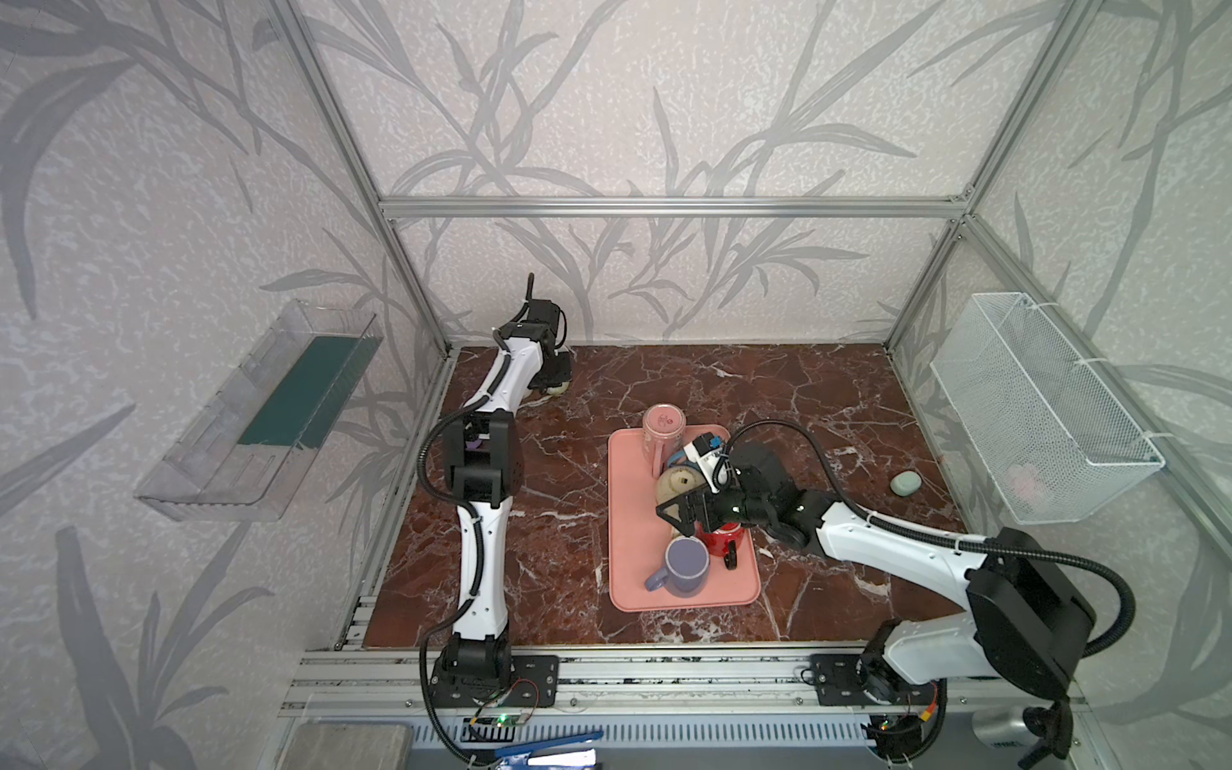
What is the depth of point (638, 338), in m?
1.270
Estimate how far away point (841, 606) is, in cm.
83.1
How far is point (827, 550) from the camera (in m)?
0.604
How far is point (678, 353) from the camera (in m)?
1.228
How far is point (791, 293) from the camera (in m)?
1.177
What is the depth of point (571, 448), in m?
1.042
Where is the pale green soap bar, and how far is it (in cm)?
(904, 484), 95.9 cm
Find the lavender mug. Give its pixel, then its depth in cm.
(684, 572), 77.8 cm
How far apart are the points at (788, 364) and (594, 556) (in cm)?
67.3
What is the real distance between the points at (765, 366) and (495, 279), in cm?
69.9
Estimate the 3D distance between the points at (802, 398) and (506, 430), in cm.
75.6
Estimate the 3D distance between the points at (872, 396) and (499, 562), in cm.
91.5
